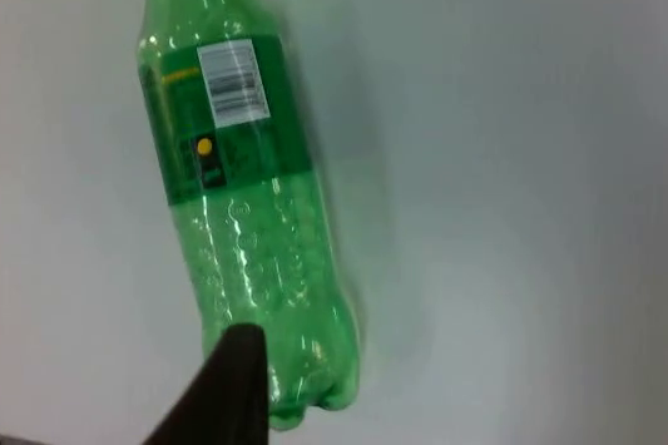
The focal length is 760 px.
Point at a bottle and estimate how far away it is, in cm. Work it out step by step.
Pixel: (240, 176)
Edge pixels: (160, 164), (300, 127)
Apparent span = √((300 - 160)² + (164 - 127)²) = 145 px
Physical span ≈ 6.1 cm
Depth = focal length × physical span / apparent span = 760 × 6.1 / 145 = 32.0 cm
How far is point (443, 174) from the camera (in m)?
0.336
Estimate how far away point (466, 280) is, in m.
0.334
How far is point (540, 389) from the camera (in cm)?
32.7
